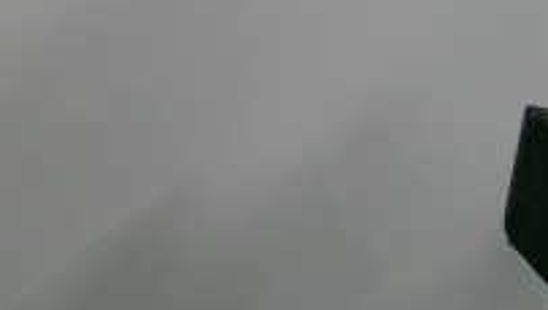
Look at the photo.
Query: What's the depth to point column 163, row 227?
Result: approx. 12.9 cm
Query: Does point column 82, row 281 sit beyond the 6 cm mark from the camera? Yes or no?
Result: yes
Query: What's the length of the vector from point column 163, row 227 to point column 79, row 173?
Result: approx. 2.5 cm
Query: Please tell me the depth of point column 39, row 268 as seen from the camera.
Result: approx. 12.6 cm
